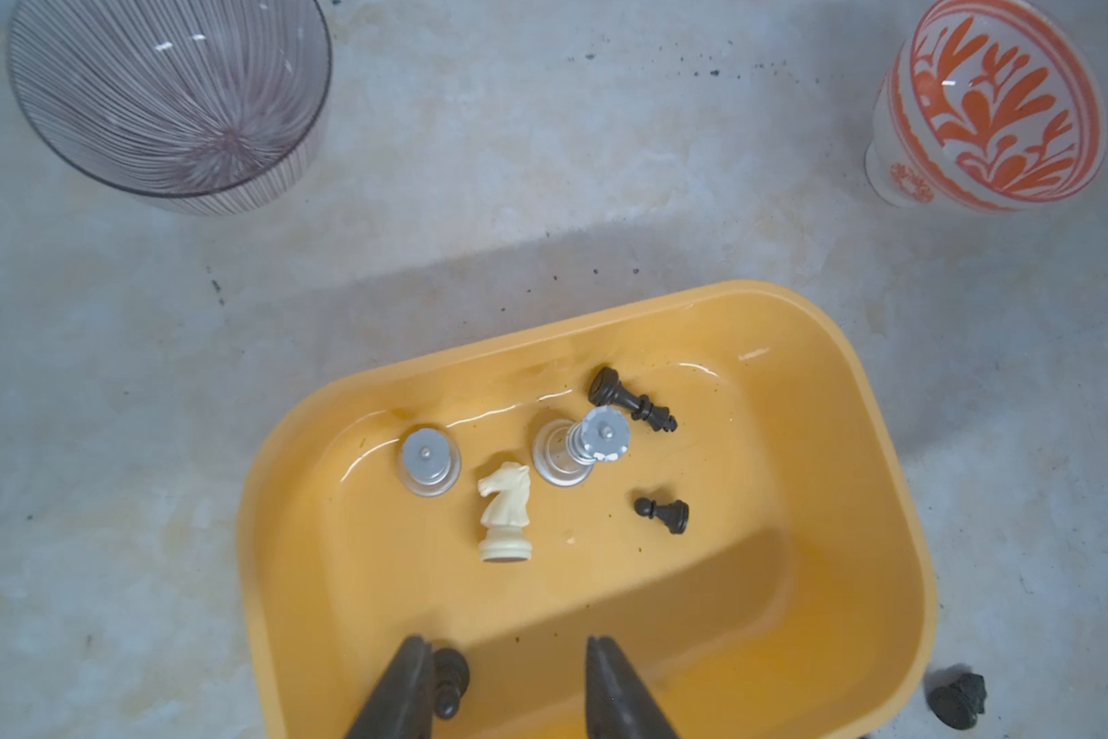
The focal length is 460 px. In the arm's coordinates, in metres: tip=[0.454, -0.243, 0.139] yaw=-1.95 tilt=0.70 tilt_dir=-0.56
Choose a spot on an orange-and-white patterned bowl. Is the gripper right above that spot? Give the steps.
Orange-and-white patterned bowl: at (991, 100)
Where the gripper would land: (454, 564)
Error right in the image ≈ 0.296 m
Error up in the image ≈ 0.232 m
Image right, in the arm's axes = (cos(yaw), sin(yaw)) = (cos(-1.95), sin(-1.95)) = (-0.370, -0.929)
Image up, in the arm's axes = (-sin(yaw), cos(yaw)) = (0.929, -0.370)
Move = error right × image right + error up × image up = 0.296 × (-0.370, -0.929) + 0.232 × (0.929, -0.370) = (0.106, -0.361) m
New position = tip + move = (0.454, -0.243) + (0.106, -0.361) = (0.560, -0.604) m
Distance to move = √(0.106² + (-0.361)²) = 0.376 m
Lined up (within 0.02 m)? 0.376 ≥ 0.02, so no
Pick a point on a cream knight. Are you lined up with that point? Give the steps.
Cream knight: at (506, 509)
Where the gripper would land: (454, 564)
Error right in the image ≈ 0.022 m
Error up in the image ≈ 0.023 m
Image right, in the arm's axes = (cos(yaw), sin(yaw)) = (cos(-1.95), sin(-1.95)) = (-0.370, -0.929)
Image up, in the arm's axes = (-sin(yaw), cos(yaw)) = (0.929, -0.370)
Move = error right × image right + error up × image up = 0.022 × (-0.370, -0.929) + 0.023 × (0.929, -0.370) = (0.013, -0.029) m
New position = tip + move = (0.454, -0.243) + (0.013, -0.029) = (0.467, -0.272) m
Distance to move = √(0.013² + (-0.029)²) = 0.032 m
Lined up (within 0.02 m)? 0.032 ≥ 0.02, so no
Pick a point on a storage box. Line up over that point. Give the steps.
Storage box: at (847, 454)
Where the gripper would land: (454, 564)
Error right in the image ≈ 0.162 m
Error up in the image ≈ 0.044 m
Image right, in the arm's axes = (cos(yaw), sin(yaw)) = (cos(-1.95), sin(-1.95)) = (-0.370, -0.929)
Image up, in the arm's axes = (-sin(yaw), cos(yaw)) = (0.929, -0.370)
Move = error right × image right + error up × image up = 0.162 × (-0.370, -0.929) + 0.044 × (0.929, -0.370) = (-0.019, -0.167) m
New position = tip + move = (0.454, -0.243) + (-0.019, -0.167) = (0.435, -0.410) m
Distance to move = √((-0.019)² + (-0.167)²) = 0.168 m
Lined up before the move (within 0.02 m)? 0.168 ≥ 0.02, so no
